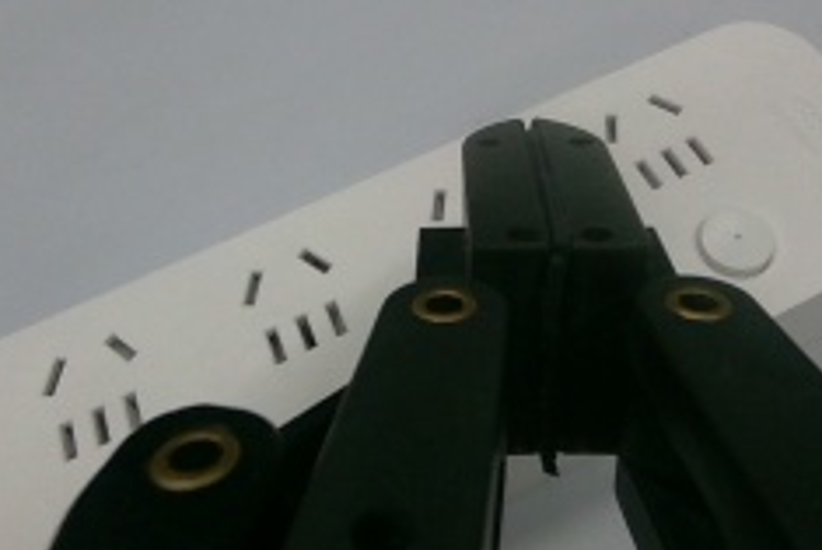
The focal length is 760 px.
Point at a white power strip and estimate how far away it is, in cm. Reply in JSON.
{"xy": [781, 183], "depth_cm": 15.9}
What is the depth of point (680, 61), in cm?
17.9
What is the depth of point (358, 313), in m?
0.153
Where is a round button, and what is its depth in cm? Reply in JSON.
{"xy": [736, 236], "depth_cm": 15.3}
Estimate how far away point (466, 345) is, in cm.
7.0
